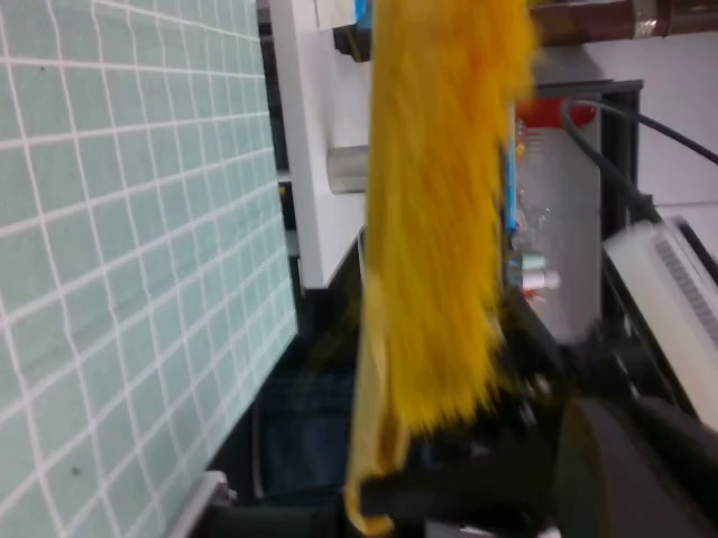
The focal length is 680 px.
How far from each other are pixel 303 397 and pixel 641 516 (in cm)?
151.2

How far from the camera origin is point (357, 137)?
1388mm

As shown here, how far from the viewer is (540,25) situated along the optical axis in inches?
93.63

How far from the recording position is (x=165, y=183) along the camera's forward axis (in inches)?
19.67

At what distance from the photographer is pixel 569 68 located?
2.505 m

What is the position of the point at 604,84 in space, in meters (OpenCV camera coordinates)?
(0.921, -0.719, 2.531)

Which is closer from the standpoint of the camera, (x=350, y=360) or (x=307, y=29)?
(x=307, y=29)

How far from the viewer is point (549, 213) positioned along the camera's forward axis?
8.746ft

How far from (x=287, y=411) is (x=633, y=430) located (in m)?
1.486

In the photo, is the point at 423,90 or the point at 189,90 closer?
the point at 423,90

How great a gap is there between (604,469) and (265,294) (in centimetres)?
64.4

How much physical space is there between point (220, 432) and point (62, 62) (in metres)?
0.318

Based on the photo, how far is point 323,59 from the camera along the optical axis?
1107 millimetres

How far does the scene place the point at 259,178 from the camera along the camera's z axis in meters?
0.725

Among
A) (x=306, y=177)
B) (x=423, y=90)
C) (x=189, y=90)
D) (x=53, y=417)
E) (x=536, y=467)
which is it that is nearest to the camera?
(x=423, y=90)

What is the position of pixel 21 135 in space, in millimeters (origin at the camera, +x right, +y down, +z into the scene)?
(-167, -72, 342)

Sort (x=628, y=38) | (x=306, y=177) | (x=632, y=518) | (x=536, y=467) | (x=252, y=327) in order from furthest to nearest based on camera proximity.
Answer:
(x=628, y=38)
(x=306, y=177)
(x=252, y=327)
(x=536, y=467)
(x=632, y=518)

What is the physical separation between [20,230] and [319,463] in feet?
4.124

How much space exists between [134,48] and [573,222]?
2.422m

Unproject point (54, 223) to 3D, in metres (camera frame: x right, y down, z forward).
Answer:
(-0.160, -0.029, 0.363)

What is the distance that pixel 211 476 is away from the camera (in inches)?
20.90

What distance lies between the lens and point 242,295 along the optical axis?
0.649 m

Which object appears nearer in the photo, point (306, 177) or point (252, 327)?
point (252, 327)
